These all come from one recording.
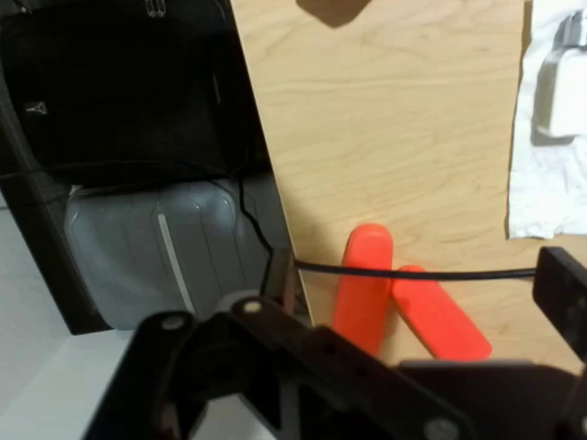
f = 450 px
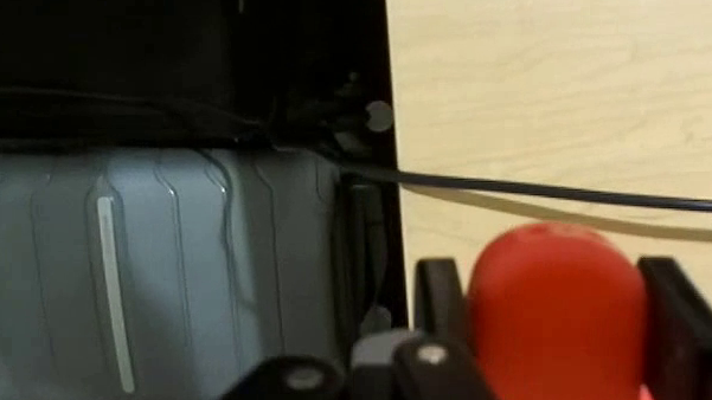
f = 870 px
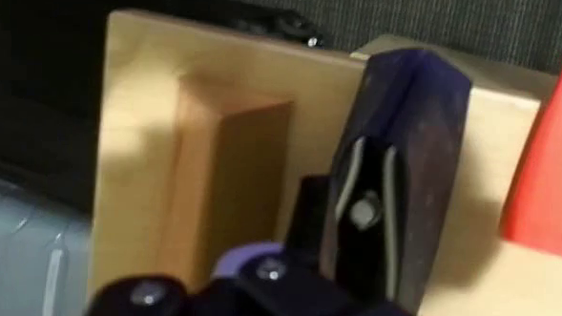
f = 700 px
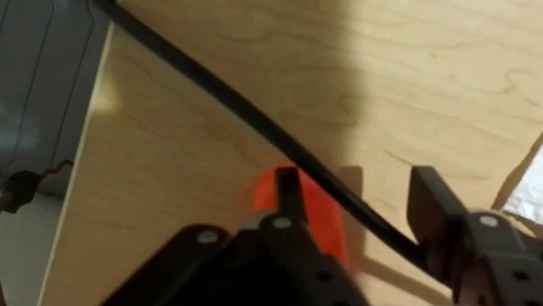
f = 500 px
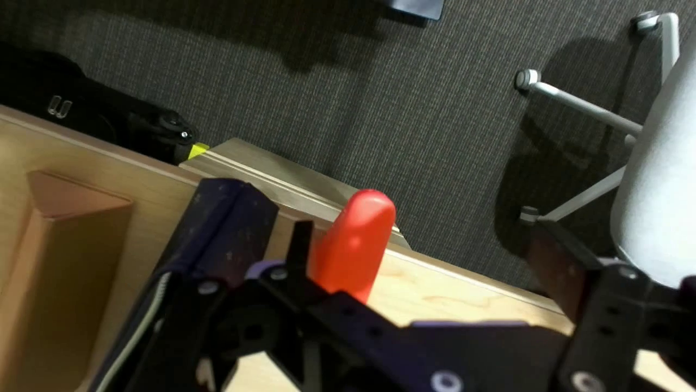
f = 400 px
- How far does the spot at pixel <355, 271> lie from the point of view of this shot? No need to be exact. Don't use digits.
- Twenty-eight centimetres.
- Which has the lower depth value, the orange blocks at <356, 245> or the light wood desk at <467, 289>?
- The orange blocks.
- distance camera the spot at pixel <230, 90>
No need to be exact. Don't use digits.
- One hundred centimetres.
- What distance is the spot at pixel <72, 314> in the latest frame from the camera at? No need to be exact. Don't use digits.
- Twenty-seven centimetres.
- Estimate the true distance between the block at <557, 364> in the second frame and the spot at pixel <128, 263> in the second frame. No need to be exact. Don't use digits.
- Ninety-four centimetres.
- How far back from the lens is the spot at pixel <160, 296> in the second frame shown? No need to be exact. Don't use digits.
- One hundred five centimetres.
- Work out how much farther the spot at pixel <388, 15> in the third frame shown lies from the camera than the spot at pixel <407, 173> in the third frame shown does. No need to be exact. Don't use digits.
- Eighty-six centimetres.
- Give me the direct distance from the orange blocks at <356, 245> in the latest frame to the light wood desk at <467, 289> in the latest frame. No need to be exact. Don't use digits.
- Twelve centimetres.
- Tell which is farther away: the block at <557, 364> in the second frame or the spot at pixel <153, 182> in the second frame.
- The spot at pixel <153, 182> in the second frame.
